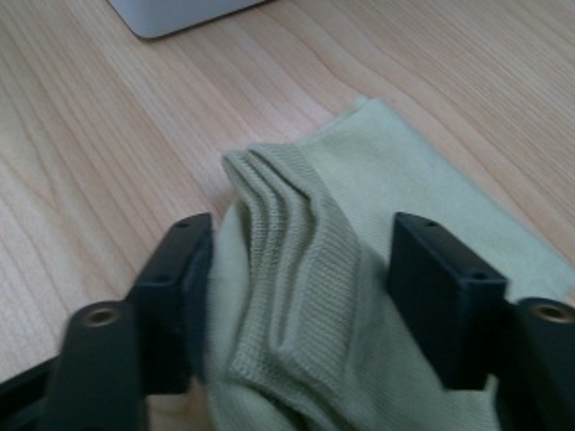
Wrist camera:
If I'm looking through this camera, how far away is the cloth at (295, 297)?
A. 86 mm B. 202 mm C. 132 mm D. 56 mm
A
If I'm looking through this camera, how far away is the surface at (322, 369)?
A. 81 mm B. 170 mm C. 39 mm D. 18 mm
A
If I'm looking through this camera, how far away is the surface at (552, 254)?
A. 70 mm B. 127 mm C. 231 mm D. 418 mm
B
